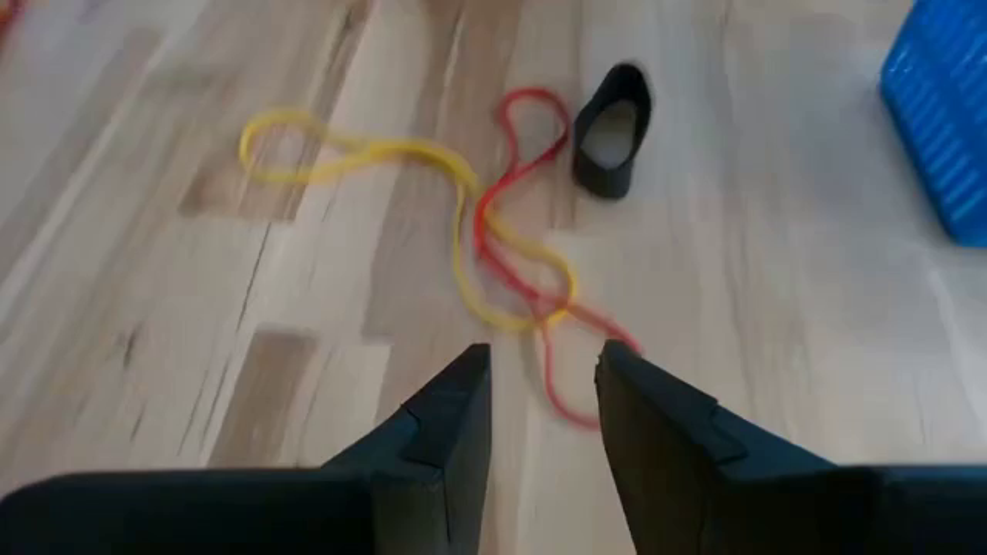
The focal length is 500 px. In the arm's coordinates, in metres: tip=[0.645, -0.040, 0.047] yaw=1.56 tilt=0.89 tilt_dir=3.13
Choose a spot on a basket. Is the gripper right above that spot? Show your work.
Basket: pixel (941, 114)
Spot straight below the gripper: (538, 414)
Gap right in the image ≈ 0.145 m
Gap up in the image ≈ 0.101 m
Image right, in the arm's axes = (cos(yaw), sin(yaw)) = (cos(1.56), sin(1.56)) = (0.011, 1.000)
Image up, in the arm's axes = (-sin(yaw), cos(yaw)) = (-1.000, 0.011)
Move = gap right × image right + gap up × image up = 0.145 × (0.011, 1.000) + 0.101 × (-1.000, 0.011) = (-0.099, 0.146) m
Target = tip + move = (0.645, -0.040) + (-0.099, 0.146) = (0.546, 0.106) m
Length of the move = √((-0.099)² + 0.146²) = 0.176 m
Lined up (within 0.02 m)? 0.176 ≥ 0.02, so no
